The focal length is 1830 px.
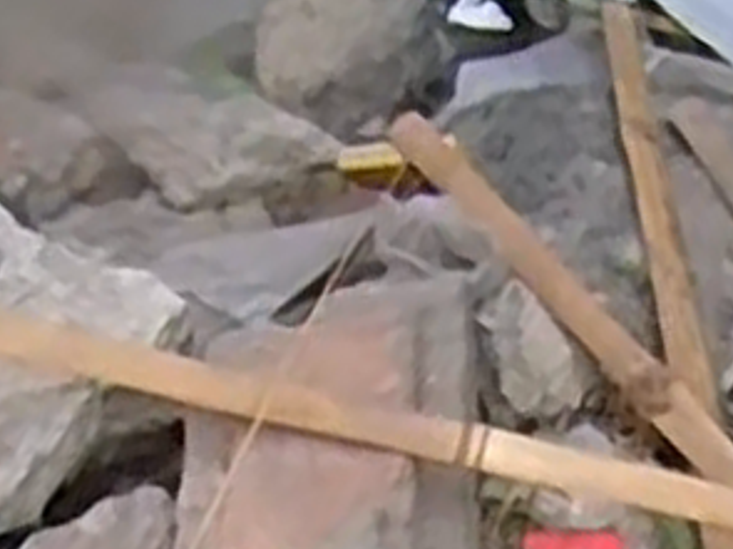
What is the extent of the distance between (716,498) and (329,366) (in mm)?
216

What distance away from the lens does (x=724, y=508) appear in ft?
3.168

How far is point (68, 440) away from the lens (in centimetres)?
100.8

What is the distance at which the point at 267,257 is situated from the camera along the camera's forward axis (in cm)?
116.1

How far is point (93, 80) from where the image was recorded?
52.73 inches

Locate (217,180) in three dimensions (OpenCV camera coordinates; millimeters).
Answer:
(-100, -63, 1229)

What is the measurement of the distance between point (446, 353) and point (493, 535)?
112 mm

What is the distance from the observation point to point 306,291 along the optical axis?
1.141 metres

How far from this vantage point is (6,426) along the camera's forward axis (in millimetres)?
996

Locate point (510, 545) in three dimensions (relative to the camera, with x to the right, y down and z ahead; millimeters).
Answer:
(81, 153, 1033)

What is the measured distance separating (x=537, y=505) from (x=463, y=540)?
6.4 centimetres

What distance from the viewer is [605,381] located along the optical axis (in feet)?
3.613

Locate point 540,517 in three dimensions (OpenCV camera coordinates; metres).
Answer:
(0.096, 0.134, 1.011)

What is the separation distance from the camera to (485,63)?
1357 mm

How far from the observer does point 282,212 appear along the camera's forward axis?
1.215m
